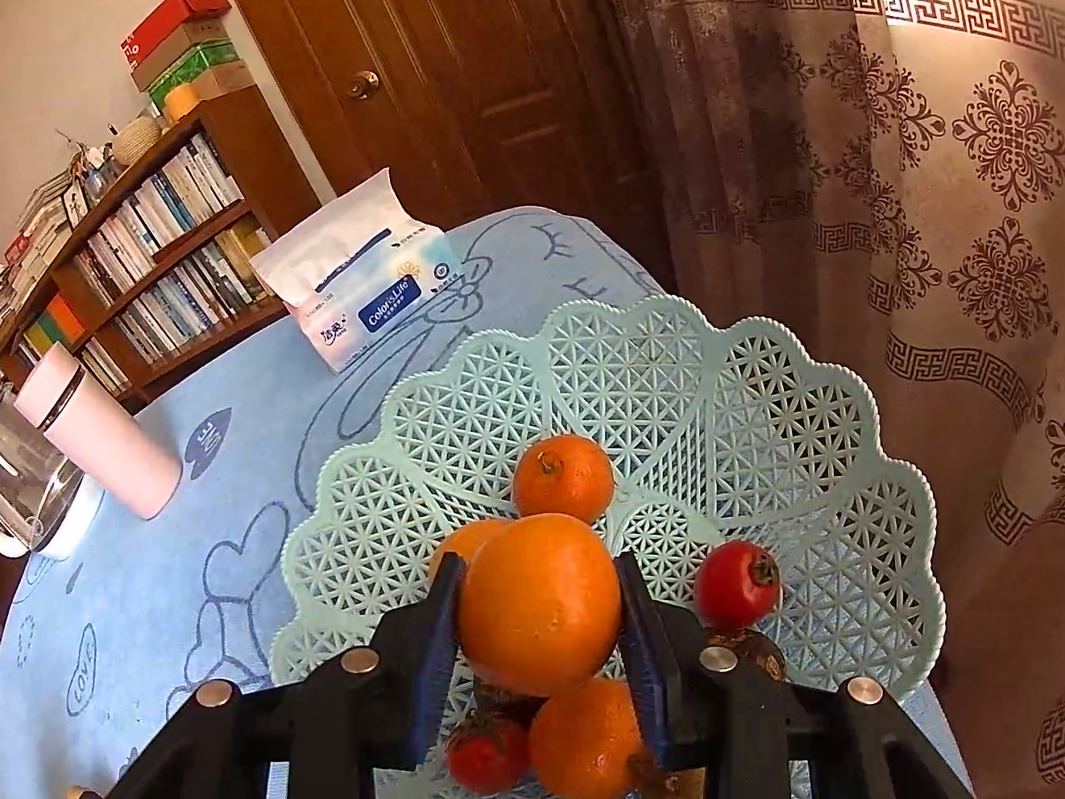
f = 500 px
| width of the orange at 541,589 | 3.4cm |
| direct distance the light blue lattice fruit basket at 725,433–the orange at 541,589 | 12.0cm |
